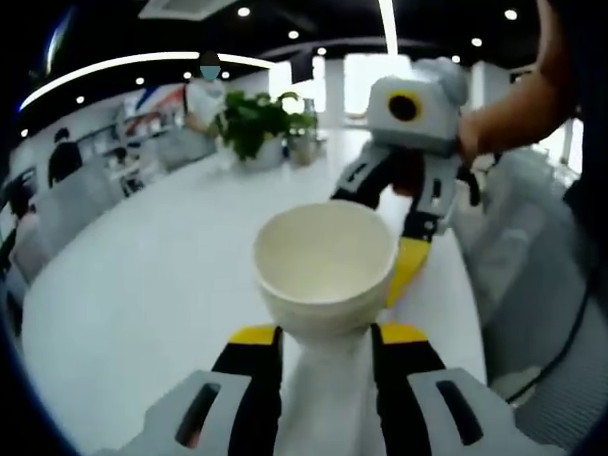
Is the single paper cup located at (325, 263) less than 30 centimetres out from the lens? yes
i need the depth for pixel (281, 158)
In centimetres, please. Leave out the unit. 77.6
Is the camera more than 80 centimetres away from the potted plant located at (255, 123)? no
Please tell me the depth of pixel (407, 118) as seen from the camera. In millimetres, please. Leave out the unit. 137
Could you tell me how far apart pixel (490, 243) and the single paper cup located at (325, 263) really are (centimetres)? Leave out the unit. 29.6
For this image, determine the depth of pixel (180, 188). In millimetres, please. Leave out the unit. 699
